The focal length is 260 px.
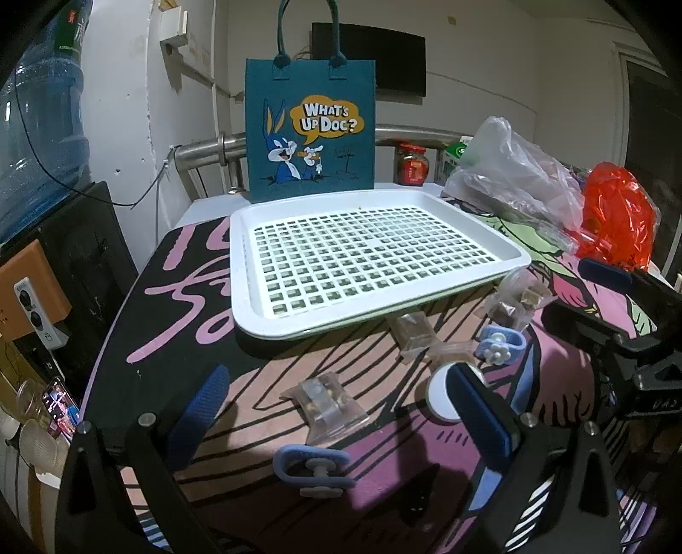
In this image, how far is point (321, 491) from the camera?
0.10m

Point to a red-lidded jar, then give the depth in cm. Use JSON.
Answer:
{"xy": [411, 164], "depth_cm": 55.0}

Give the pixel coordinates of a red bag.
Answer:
(618,213)

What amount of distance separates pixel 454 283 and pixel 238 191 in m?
0.51

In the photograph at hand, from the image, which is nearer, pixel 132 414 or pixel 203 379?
pixel 203 379

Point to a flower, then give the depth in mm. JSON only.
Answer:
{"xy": [499, 345], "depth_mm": 164}

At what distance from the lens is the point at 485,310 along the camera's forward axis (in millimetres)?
215

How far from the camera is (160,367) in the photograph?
166mm

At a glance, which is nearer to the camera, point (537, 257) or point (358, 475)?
point (358, 475)

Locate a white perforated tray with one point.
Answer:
(247, 264)

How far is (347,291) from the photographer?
0.23 metres

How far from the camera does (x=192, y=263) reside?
0.954 ft

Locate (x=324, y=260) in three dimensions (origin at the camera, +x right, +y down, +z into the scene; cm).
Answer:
(-1.4, -2.9, 27.2)

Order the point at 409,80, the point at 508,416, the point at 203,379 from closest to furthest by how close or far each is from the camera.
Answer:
1. the point at 508,416
2. the point at 203,379
3. the point at 409,80

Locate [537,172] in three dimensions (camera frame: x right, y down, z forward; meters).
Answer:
(0.395, -0.228, 0.367)

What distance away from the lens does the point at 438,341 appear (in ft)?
0.59

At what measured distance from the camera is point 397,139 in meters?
0.57

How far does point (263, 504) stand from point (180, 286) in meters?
0.23

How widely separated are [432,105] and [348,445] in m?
2.02

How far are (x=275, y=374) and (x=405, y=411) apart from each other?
0.09 m

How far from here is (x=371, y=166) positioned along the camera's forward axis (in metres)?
0.50
